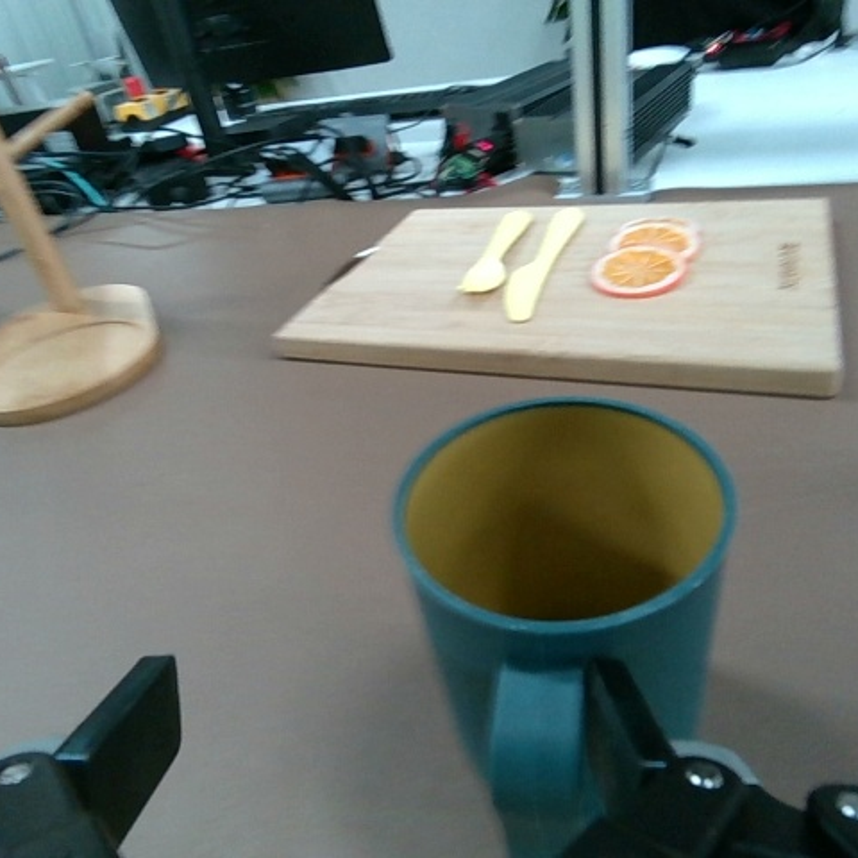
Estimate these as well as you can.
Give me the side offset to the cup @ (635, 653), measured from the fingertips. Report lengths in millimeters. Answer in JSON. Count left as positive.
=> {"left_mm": -55}
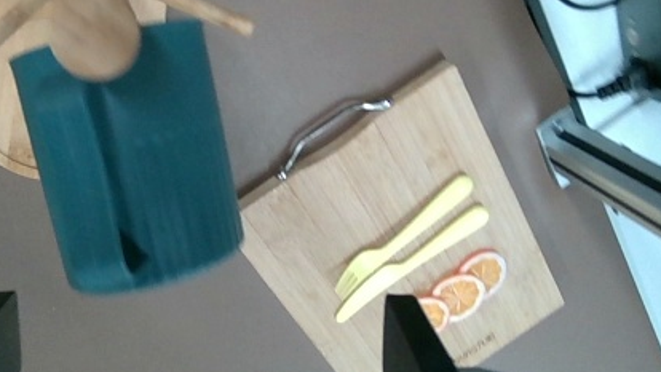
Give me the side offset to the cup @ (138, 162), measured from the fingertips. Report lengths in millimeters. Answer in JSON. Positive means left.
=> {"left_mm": 25}
